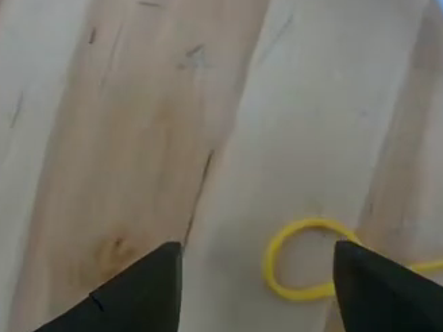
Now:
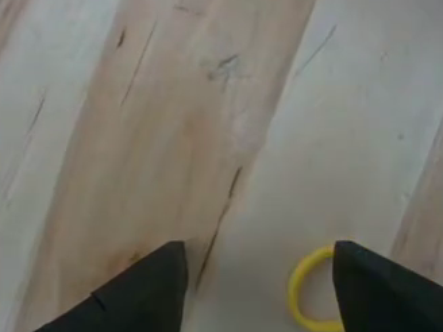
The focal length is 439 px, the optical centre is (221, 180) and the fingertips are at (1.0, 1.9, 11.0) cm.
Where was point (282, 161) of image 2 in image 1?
[252, 143]
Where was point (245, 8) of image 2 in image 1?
[207, 2]
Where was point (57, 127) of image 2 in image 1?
[37, 123]
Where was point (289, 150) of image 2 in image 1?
[257, 133]
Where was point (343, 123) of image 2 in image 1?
[307, 105]
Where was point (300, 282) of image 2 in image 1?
[276, 254]
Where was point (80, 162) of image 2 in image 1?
[61, 155]
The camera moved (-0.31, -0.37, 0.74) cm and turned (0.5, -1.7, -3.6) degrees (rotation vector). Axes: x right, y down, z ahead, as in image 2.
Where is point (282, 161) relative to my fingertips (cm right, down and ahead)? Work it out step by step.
In image 1: (252, 143)
Lens distortion: small
Corrected for the turn = (252, 143) rotated by (-0.5, 1.7, 3.6) degrees = (267, 149)
Parallax in x = 267 - 282 = -15 px
Pixels from centre = 267 - 221 = 46 px
Depth = (focal length · move right - pixels from centre · move ahead) / parallax = (439 · (-0.31) - 46 · 0.74) / (-15) = (-136.09 - 34.04) / (-15) = -170.13 / (-15) = 11.3 cm
Right of the camera = (x - centre x) · depth / focal length = (282 - 221) · 11.3 / 439 = 1.6 cm
Down from the camera = (y - centre y) · depth / focal length = (161 - 180) · 11.3 / 439 = -0.5 cm
From the fingertips = (right, down, depth) - fingertips = (1.6, -0.5, 11.3) - (1.0, 1.9, 11.0) = (0.6, -2.4, 0.3) cm
Between the fingers? no
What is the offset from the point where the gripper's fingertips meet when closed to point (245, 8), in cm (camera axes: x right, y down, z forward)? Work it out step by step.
In image 1: (207, 2)
Lens distortion: small
Corrected for the turn = (207, 2) rotated by (-0.5, 1.7, 3.6) degrees = (231, 6)
Parallax in x = 231 - 245 = -14 px
Pixels from centre = 231 - 221 = 10 px
Depth = (focal length · move right - pixels from centre · move ahead) / parallax = (439 · (-0.31) - 10 · 0.74) / (-14) = (-136.09 - 7.4) / (-14) = -143.49 / (-14) = 10.2 cm
Right of the camera = (x - centre x) · depth / focal length = (245 - 221) · 10.2 / 439 = 0.6 cm
Down from the camera = (y - centre y) · depth / focal length = (8 - 180) · 10.2 / 439 = -4.0 cm
From the fingertips = (right, down, depth) - fingertips = (0.6, -4.0, 10.2) - (1.0, 1.9, 11.0) = (-0.4, -5.9, -0.8) cm
Between the fingers? no
